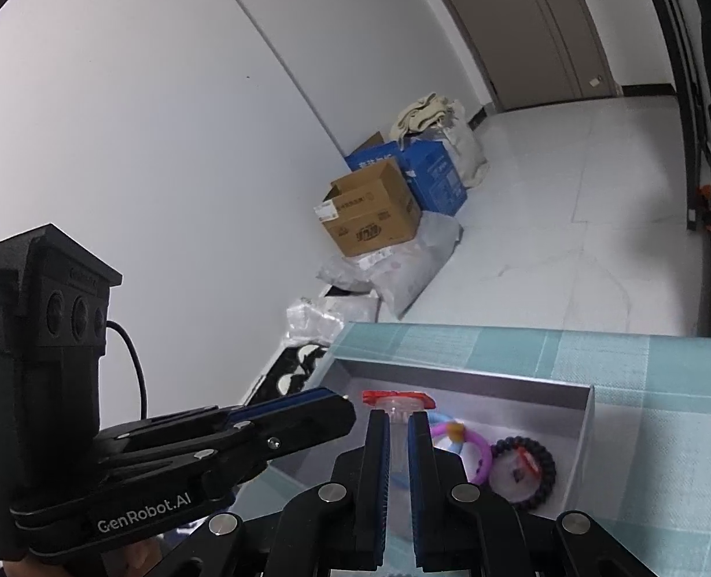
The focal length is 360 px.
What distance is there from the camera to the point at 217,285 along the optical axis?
97.8 cm

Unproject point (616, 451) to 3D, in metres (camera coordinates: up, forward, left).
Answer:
(-0.092, 0.150, -0.151)

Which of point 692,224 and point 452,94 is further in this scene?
point 452,94

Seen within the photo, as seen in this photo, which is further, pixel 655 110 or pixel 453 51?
pixel 453 51

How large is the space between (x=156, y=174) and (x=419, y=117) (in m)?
0.925

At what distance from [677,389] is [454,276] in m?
0.915

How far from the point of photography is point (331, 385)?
0.834 ft

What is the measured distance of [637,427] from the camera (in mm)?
151

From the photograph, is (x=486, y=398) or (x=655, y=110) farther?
(x=655, y=110)

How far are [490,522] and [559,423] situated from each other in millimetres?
141

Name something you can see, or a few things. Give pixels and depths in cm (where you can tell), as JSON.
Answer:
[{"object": "black beaded bracelet", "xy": [522, 468]}, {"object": "grey open box", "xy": [586, 419], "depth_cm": 12.6}, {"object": "purple ring", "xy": [476, 448]}]

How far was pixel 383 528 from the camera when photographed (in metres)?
0.066

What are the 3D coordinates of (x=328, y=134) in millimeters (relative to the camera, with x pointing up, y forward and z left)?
(573, 1244, 110)

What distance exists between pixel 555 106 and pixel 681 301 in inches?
69.11

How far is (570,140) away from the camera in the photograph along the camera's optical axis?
4.398 feet

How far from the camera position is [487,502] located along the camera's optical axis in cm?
6.6

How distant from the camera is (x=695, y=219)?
0.597 metres

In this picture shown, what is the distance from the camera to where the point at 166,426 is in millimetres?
146
